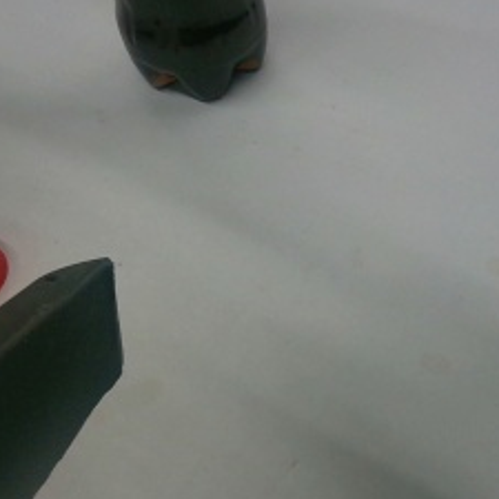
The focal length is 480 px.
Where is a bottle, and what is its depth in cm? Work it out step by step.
Location: (191, 18)
Edge pixels: (125, 39), (265, 39)
Size in the image = 265 - 125 = 140 px
Real size: about 5.8 cm
Depth = focal length * real size / size in the image = 480 * 5.8 / 140 = 19.9 cm
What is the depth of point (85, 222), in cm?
18.5
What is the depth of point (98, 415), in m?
0.14
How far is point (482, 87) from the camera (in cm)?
21.8
